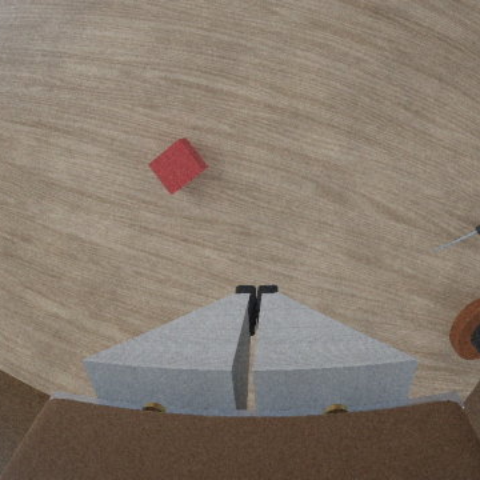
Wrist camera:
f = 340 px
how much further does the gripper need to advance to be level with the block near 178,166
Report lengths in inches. 8.0 inches
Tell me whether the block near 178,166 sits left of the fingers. yes
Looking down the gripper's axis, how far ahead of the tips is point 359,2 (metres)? 0.233 metres
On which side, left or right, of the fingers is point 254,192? left
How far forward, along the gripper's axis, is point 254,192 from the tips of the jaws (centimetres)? 22.9 centimetres
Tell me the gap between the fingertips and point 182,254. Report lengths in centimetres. 25.9 centimetres
